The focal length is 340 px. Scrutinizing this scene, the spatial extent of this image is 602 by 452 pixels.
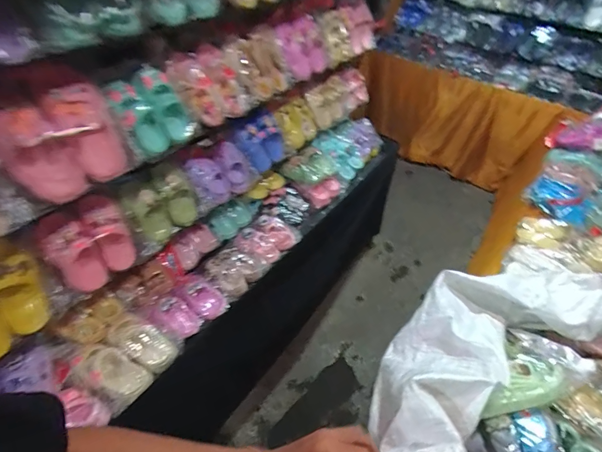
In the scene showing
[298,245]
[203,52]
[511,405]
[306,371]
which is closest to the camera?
[511,405]

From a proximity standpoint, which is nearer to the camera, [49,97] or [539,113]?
[49,97]

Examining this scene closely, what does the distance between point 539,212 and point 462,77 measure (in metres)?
1.387

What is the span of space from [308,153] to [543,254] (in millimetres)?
860

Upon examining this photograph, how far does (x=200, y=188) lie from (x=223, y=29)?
40.0 centimetres

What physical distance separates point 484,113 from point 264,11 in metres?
1.971

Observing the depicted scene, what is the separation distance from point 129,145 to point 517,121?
92.77 inches

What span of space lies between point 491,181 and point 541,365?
2.175m

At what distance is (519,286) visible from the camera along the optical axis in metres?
0.674

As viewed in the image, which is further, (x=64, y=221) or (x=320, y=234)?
(x=320, y=234)

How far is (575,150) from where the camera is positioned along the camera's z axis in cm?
157.0

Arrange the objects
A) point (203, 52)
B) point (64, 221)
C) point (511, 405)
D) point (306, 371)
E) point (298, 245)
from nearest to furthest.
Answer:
point (511, 405)
point (64, 221)
point (203, 52)
point (298, 245)
point (306, 371)

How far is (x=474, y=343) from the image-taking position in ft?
1.914

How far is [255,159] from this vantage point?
3.659ft

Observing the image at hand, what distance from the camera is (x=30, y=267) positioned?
2.238 feet

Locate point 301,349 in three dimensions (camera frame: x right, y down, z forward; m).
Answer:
(0.003, 0.570, 1.577)

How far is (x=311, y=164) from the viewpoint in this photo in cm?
126.6

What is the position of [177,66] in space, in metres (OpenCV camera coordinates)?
(-0.282, -0.364, 0.779)

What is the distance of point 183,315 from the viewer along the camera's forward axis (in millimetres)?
900

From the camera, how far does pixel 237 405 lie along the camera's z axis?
142.8 cm

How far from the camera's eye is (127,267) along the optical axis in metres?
0.832

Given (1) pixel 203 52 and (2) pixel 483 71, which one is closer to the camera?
(1) pixel 203 52

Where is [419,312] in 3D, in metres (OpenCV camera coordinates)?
(0.240, 0.176, 0.690)
